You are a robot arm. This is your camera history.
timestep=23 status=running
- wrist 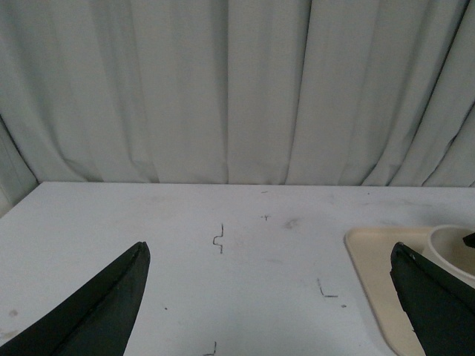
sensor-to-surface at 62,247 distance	18.1 inches
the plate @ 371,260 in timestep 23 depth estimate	17.2 inches
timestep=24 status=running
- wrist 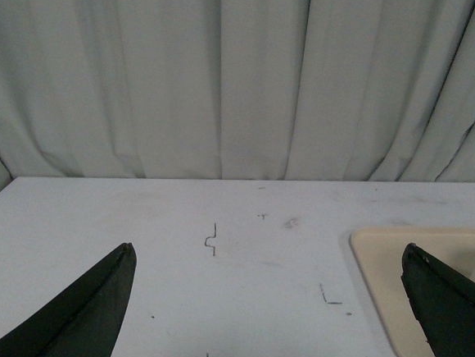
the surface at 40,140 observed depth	21.8 inches
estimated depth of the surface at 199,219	20.4 inches
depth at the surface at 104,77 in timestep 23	18.4 inches
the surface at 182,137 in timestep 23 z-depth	21.1 inches
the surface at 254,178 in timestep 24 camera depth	23.9 inches
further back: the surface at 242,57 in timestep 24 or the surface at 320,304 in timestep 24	the surface at 242,57 in timestep 24
